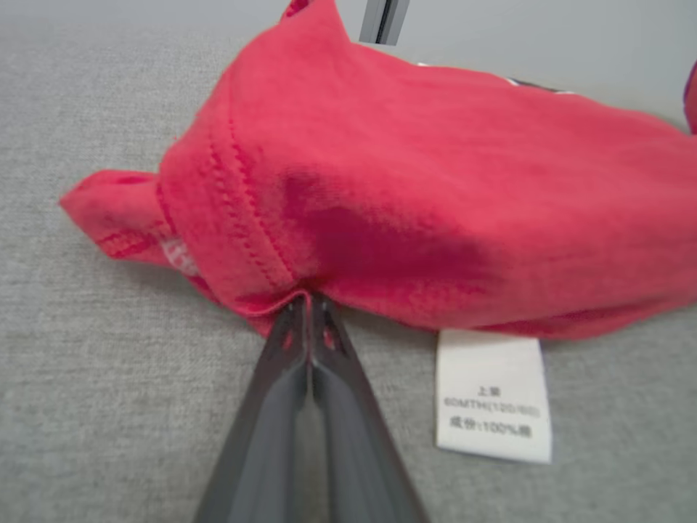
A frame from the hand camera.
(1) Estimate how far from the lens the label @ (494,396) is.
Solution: approx. 95 mm
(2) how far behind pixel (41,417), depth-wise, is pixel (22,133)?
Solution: approx. 55 mm
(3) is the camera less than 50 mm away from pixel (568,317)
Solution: no
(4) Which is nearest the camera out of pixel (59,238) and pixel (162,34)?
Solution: pixel (59,238)
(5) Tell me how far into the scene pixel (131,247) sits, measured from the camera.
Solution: approx. 83 mm
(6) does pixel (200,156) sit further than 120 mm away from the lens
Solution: no
